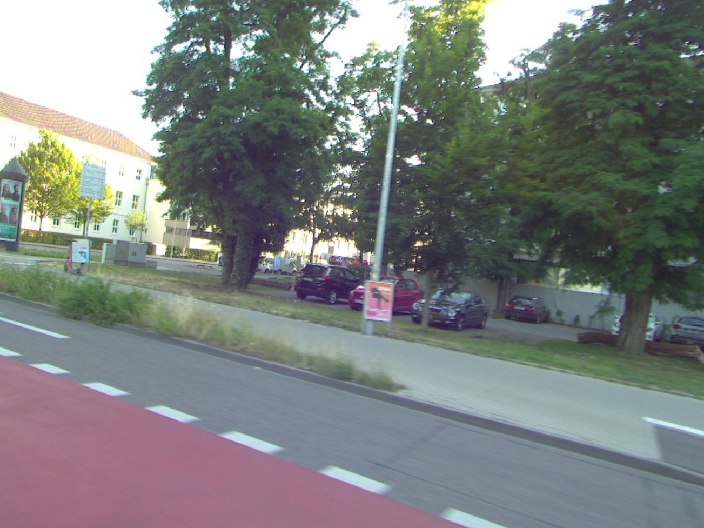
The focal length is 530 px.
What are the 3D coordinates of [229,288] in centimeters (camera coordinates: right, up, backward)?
(-511, -98, -2178)

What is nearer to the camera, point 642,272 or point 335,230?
point 642,272

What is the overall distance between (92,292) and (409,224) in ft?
25.8

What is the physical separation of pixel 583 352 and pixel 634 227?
3960 mm

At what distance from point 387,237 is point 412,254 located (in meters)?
0.83

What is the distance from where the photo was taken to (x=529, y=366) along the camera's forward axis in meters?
11.4

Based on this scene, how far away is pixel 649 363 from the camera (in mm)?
16613

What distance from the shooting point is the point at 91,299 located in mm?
10562

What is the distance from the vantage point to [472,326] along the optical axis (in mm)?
20963

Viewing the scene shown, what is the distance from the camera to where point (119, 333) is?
379 inches

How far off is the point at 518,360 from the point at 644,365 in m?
6.68

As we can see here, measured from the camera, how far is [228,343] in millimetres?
8959

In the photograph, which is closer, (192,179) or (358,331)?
(358,331)

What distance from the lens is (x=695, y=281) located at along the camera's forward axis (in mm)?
16305

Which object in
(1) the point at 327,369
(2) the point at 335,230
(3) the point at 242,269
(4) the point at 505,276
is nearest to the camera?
(1) the point at 327,369

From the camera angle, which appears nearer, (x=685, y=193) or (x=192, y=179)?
(x=685, y=193)

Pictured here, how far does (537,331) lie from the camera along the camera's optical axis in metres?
24.9

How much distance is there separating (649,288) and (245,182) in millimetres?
14230

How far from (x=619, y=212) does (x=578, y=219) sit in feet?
11.4

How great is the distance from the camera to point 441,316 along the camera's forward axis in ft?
62.8

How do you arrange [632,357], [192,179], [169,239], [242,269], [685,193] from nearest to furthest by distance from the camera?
[685,193], [632,357], [192,179], [242,269], [169,239]

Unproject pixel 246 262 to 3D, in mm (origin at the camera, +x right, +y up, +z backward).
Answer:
(-4370, 34, -21547)

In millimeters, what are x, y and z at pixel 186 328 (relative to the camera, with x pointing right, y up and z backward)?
(-3036, -1133, -9494)
